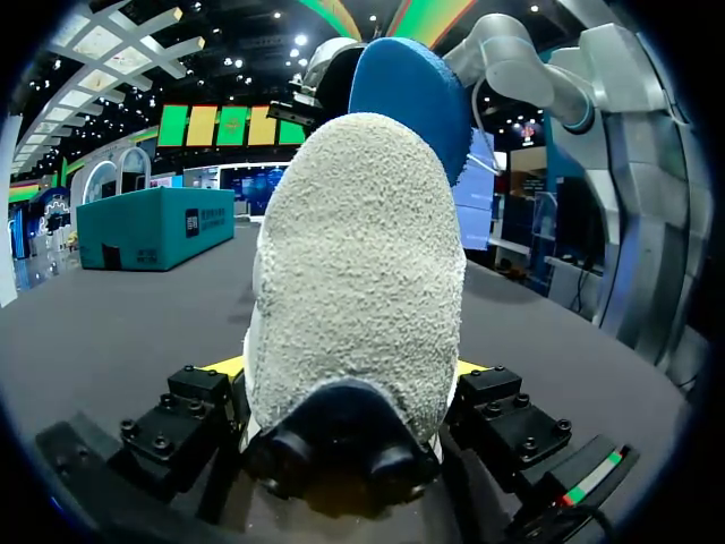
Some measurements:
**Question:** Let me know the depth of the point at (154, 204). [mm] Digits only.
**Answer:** 276

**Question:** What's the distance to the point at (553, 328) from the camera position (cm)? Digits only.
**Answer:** 19.9

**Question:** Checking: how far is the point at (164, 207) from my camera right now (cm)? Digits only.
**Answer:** 28.9

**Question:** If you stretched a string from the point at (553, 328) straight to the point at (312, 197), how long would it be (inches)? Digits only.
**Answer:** 11.5

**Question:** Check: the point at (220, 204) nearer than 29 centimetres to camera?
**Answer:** Nope

